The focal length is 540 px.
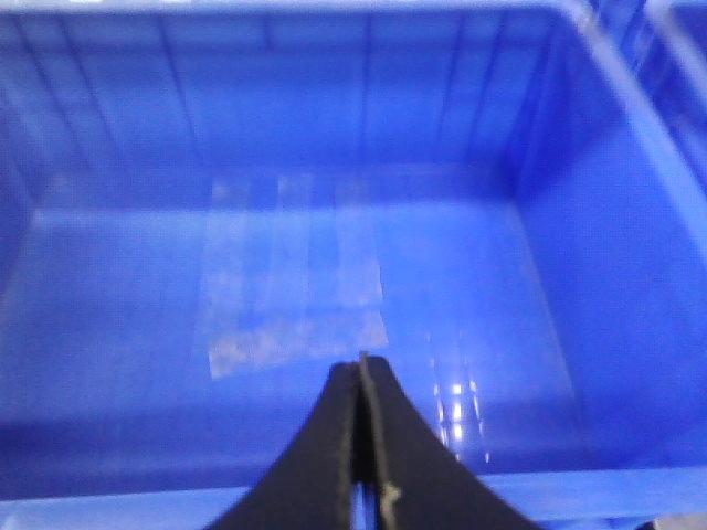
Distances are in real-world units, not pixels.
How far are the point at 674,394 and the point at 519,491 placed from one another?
120mm

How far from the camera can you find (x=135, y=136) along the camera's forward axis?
393mm

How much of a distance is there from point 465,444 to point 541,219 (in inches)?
6.40

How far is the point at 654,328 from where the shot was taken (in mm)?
264

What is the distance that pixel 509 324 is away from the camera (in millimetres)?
387

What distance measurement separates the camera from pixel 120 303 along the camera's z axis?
383 millimetres

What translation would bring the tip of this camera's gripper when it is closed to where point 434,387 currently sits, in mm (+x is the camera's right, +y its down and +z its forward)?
(49, 55, 234)

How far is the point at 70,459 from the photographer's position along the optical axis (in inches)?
12.36

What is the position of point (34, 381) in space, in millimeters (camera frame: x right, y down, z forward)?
(-203, 81, 344)

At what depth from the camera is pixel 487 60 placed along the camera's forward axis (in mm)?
373

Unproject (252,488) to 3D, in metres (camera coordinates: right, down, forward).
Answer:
(-0.014, 0.031, 0.072)

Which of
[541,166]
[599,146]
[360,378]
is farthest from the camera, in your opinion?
[541,166]

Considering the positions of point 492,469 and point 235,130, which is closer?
point 492,469

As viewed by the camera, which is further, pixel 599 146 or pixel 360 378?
pixel 599 146

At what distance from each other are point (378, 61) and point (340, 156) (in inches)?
3.25

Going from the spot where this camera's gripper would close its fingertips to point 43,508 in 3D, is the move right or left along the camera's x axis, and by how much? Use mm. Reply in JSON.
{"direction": "left", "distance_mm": 99}

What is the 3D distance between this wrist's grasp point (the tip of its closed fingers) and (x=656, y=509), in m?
0.122

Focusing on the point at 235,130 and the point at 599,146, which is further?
the point at 235,130

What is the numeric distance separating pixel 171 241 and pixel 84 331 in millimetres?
89

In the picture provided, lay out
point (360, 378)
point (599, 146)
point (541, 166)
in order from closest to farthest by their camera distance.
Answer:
point (360, 378) → point (599, 146) → point (541, 166)

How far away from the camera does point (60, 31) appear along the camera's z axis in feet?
1.080

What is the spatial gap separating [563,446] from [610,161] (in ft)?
0.559

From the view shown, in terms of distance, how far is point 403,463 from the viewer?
0.076 metres

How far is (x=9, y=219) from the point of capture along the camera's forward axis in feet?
1.295

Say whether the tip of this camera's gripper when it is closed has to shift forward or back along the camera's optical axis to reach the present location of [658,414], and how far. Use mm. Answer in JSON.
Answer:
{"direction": "forward", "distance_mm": 147}

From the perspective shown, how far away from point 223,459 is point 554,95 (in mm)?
307

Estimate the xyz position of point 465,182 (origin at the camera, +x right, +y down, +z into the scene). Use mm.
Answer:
(91, -60, 458)
